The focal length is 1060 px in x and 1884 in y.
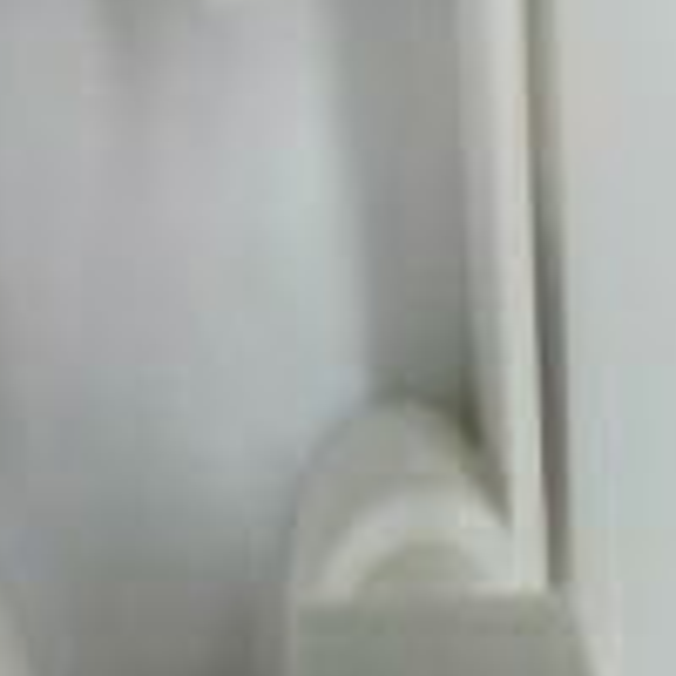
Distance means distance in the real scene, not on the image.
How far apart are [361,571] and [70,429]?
43 millimetres

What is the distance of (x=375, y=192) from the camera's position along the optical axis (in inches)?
5.97

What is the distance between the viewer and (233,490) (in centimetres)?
15.5

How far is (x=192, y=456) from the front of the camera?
15.4 centimetres

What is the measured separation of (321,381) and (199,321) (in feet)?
0.058

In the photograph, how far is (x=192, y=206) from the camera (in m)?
0.150

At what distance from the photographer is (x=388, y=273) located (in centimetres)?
15.3

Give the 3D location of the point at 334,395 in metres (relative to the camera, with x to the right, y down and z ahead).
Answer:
(0.000, 0.005, 0.155)

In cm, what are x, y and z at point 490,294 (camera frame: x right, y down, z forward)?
(2.0, -0.3, 14.3)

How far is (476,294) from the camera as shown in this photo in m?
0.149

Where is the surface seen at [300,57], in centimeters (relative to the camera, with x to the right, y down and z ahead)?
(-0.5, -2.2, 14.9)

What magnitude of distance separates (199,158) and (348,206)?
0.021 m

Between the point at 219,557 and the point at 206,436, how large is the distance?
10 mm

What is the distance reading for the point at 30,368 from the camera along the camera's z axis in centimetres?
15.2

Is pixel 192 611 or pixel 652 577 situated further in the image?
pixel 192 611

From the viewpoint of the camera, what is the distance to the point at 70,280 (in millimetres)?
151

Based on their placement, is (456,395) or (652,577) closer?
(652,577)

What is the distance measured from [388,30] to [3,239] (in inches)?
2.16

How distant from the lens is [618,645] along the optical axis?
0.444 feet

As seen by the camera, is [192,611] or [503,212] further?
[192,611]

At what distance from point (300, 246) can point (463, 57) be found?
2.7 centimetres
